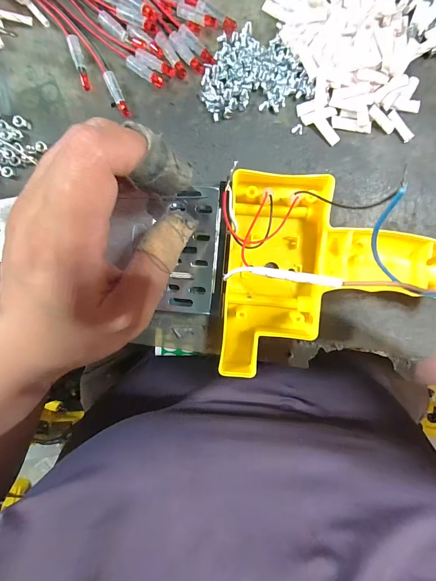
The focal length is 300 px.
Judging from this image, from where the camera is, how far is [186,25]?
0.596 ft

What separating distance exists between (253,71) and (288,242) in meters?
0.11

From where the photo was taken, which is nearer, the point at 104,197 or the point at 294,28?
the point at 104,197

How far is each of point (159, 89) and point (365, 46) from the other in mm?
130

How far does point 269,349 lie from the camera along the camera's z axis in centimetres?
21.7

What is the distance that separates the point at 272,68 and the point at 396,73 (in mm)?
79

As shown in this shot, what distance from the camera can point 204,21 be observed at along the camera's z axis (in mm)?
181

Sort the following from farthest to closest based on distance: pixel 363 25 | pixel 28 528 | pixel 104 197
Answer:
pixel 363 25 > pixel 28 528 > pixel 104 197

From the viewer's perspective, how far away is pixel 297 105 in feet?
0.63

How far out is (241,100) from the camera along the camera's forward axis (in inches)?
7.48

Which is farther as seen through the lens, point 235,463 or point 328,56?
point 328,56

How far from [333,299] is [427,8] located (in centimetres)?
18.6

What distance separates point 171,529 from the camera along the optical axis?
129 millimetres

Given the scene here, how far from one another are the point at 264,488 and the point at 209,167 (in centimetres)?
18.8

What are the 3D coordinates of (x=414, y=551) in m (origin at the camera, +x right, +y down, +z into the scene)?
(0.082, 0.109, 0.124)

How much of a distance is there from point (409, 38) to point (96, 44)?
19.5cm

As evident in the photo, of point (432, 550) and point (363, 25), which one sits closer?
point (432, 550)

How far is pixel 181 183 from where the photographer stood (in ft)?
0.42

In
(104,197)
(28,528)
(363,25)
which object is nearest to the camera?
(104,197)

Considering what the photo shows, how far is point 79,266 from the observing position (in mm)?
113

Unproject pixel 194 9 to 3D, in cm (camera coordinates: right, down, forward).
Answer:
(-1.4, -17.1, 18.0)

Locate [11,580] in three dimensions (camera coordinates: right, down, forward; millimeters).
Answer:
(-88, 123, 126)

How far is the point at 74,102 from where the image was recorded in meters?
0.19
